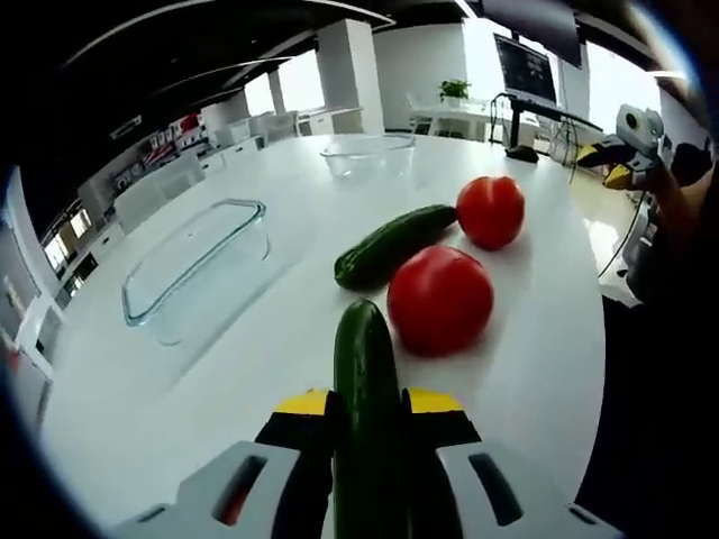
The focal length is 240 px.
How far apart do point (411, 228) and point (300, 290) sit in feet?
0.392

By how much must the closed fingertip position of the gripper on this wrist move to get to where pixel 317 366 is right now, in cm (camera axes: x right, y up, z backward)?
(-3.2, -1.4, -3.2)

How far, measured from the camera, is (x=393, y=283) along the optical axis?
0.485ft

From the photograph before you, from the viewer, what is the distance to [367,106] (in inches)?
133.31

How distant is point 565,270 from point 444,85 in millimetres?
2830

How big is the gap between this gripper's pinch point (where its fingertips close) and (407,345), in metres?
0.042

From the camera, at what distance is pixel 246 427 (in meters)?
0.122

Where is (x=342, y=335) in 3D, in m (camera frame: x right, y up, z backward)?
(-0.014, -0.033, -0.125)

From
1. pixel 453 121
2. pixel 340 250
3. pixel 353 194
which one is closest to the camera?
pixel 340 250

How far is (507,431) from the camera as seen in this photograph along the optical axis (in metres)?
0.101

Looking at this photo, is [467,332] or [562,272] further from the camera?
[562,272]

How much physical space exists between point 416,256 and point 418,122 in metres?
2.526

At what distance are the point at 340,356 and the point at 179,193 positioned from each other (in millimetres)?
1101

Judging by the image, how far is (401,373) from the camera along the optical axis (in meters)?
0.145

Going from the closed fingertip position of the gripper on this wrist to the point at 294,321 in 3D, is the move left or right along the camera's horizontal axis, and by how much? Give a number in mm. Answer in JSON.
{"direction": "left", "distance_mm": 57}

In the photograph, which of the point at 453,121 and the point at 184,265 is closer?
the point at 184,265

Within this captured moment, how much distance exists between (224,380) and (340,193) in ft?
1.010

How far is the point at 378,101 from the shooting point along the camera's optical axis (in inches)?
138.70

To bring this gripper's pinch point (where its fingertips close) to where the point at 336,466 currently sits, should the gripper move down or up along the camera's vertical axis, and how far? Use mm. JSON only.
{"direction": "down", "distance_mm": 32}

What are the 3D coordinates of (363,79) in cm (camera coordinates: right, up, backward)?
(-6.3, 331.1, -303.8)

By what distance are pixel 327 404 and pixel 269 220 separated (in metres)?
0.308

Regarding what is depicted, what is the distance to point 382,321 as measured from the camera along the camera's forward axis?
5.27 inches

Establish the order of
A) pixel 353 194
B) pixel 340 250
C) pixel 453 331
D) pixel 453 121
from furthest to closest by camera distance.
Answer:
pixel 453 121, pixel 353 194, pixel 340 250, pixel 453 331

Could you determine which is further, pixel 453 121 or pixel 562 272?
pixel 453 121

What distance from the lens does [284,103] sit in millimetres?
4145

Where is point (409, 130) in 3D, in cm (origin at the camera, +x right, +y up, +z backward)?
(85.1, 288.3, -411.6)

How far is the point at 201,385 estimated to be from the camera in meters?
0.146
